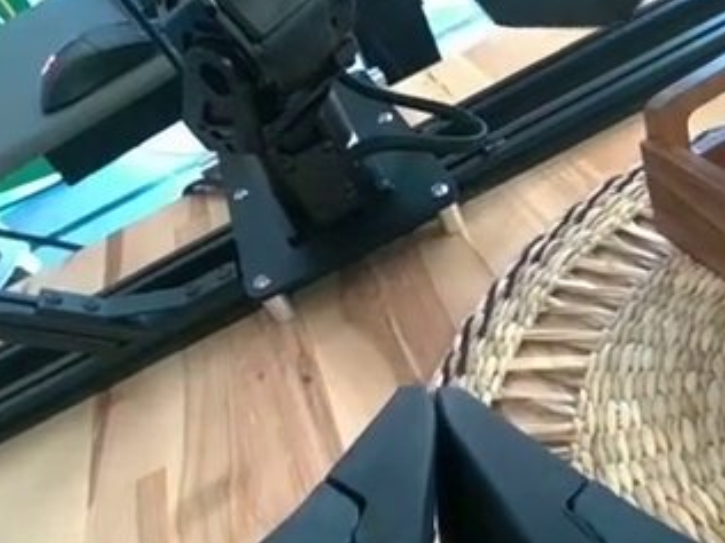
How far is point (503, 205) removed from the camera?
40.1 centimetres

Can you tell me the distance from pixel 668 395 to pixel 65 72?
1.861 ft

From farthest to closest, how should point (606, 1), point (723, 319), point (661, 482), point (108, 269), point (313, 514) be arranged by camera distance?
point (108, 269)
point (723, 319)
point (661, 482)
point (606, 1)
point (313, 514)

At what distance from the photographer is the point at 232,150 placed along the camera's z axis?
377 mm

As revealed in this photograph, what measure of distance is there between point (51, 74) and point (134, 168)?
0.11 metres

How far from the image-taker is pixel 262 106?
1.161 feet

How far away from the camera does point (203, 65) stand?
0.34 m

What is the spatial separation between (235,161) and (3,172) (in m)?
0.23

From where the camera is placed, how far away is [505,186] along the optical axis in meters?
0.41

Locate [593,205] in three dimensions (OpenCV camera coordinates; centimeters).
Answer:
(11.4, -3.3, 36.6)

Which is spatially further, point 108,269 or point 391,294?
point 108,269

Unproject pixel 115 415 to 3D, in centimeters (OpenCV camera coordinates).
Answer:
(-13.4, 7.8, 40.3)

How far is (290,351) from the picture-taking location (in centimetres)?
38.3

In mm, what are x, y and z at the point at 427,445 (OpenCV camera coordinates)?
(7, 20, 83)

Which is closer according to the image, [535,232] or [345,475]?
[345,475]

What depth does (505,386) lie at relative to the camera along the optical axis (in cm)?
30.5

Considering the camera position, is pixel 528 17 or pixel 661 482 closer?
pixel 528 17

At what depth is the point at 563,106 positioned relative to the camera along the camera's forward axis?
423 mm

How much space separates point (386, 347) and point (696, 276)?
0.14m

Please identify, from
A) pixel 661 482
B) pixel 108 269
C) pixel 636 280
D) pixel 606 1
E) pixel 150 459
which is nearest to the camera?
pixel 606 1

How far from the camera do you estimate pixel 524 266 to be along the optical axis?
35.3 cm

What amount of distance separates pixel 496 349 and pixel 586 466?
2.86 inches

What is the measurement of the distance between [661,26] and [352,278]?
24.2cm
